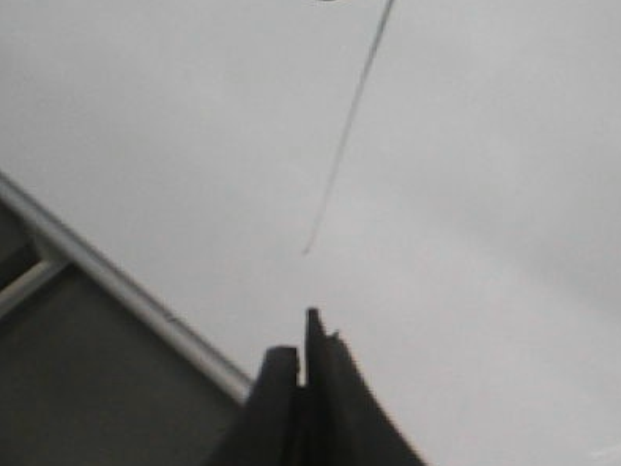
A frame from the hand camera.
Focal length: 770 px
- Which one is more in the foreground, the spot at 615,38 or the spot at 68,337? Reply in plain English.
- Weighing the spot at 615,38 against the spot at 68,337 for camera distance, the nearer is the spot at 615,38.
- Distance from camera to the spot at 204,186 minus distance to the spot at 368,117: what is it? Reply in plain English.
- From the camera, the spot at 204,186 is more distant than the spot at 368,117 by 75 mm.
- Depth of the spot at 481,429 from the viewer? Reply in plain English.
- Measured from the camera, the spot at 481,429 is 373 mm away.
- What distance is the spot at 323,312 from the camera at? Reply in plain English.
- From the viewpoint of this photo, the spot at 323,312 is 415 mm away.
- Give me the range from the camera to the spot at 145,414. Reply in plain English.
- Seen from the camera, the spot at 145,414 lies at a depth of 1218 mm.
